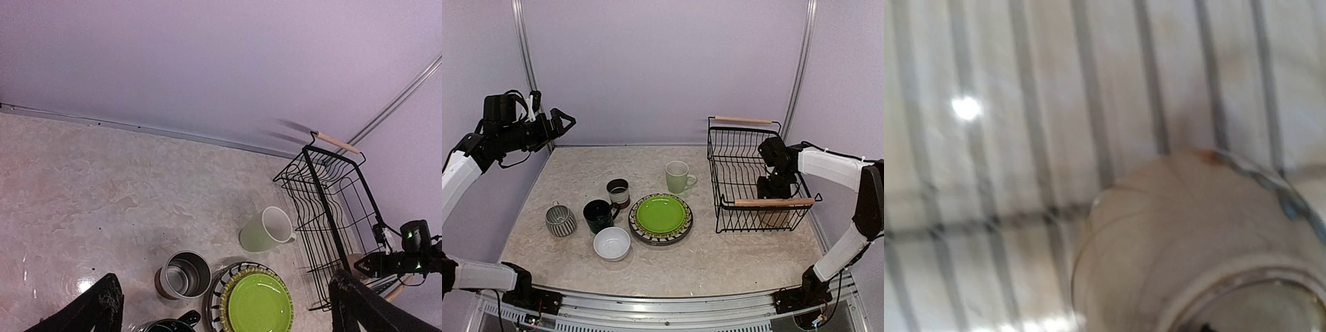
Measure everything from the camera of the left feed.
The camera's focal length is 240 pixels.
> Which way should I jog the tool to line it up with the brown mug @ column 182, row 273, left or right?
Left
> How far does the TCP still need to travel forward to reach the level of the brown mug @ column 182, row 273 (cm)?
22.9cm
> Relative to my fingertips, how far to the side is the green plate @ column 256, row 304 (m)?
Right: 0.068m
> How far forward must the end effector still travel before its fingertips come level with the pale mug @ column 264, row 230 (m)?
0.295m
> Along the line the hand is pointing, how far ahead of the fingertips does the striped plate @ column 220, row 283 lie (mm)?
215mm
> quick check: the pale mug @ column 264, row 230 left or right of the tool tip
Right
